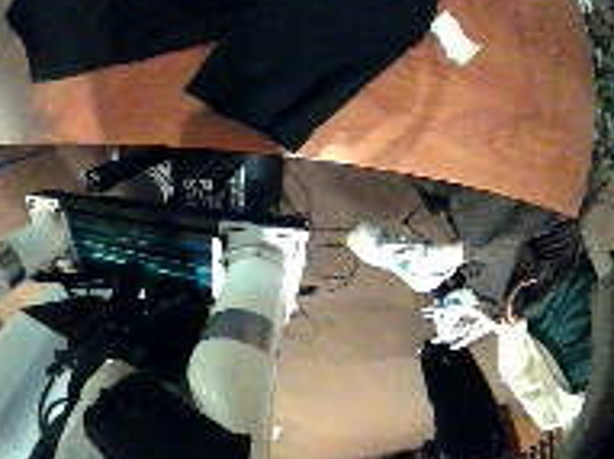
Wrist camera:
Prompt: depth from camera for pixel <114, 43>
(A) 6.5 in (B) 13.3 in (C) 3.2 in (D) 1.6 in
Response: A

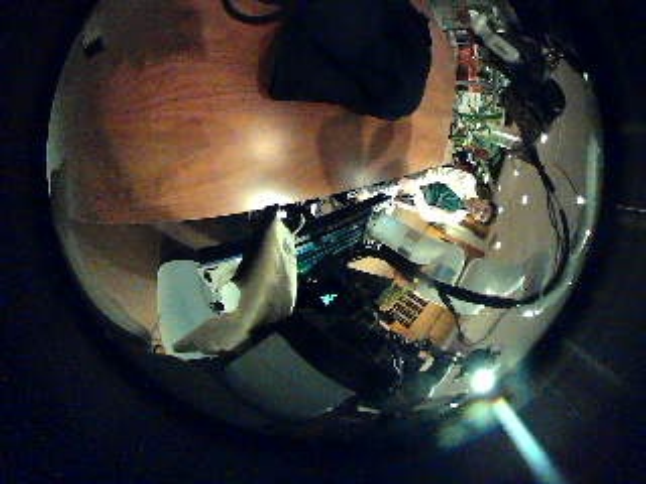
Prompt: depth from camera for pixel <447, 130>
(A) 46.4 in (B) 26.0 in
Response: B

